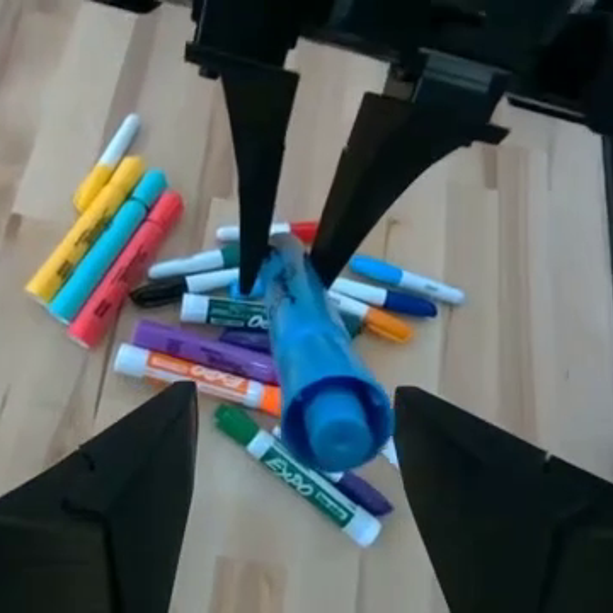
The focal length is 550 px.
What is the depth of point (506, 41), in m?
0.141
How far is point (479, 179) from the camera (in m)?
0.438
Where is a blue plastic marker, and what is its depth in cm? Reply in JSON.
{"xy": [91, 271], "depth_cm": 34.9}
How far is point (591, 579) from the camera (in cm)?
5.5
